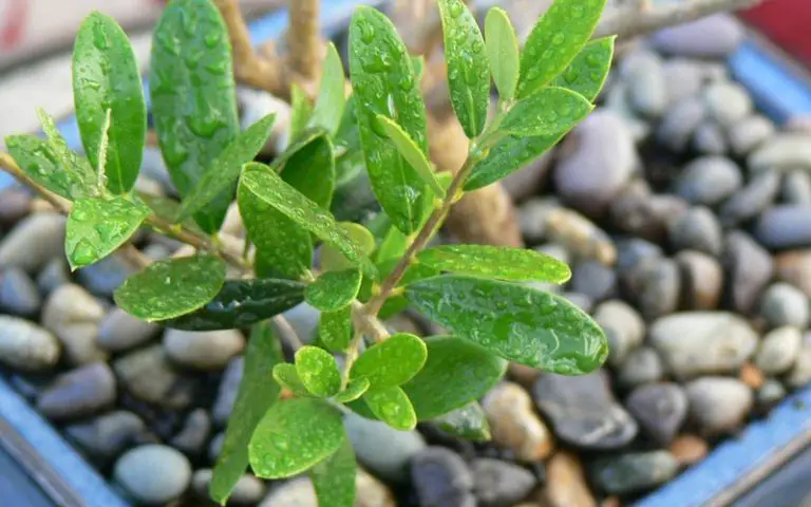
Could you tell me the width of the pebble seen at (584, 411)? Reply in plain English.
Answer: I'd say 0.018 m.
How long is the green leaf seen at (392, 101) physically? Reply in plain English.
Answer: I'd say 0.036 m.
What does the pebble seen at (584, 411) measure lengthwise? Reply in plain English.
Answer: 0.026 m.
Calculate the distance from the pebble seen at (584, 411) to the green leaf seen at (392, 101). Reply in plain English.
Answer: 0.128 m or so.
